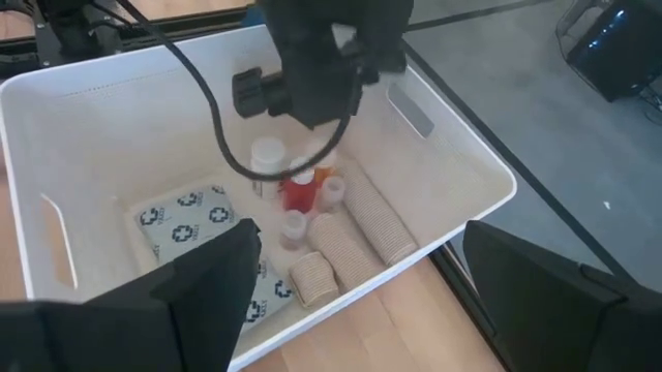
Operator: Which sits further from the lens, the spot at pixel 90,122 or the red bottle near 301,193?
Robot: the red bottle near 301,193
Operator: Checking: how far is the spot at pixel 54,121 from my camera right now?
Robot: about 11.6 inches
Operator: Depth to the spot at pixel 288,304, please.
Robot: about 15.3 inches
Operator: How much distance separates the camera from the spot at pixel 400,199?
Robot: about 17.3 inches
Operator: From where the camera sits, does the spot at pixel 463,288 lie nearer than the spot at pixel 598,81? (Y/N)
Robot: Y
